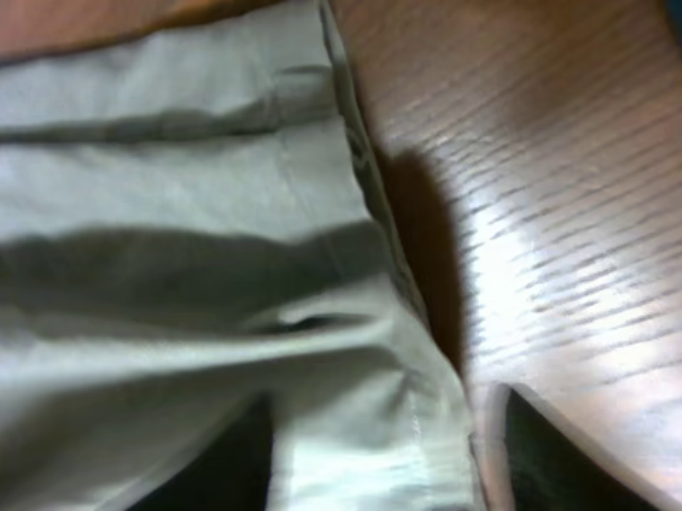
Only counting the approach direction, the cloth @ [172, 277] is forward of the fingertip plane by 7.4 centimetres.
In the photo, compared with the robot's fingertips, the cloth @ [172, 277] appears higher.
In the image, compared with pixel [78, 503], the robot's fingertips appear higher.
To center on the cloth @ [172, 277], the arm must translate left.
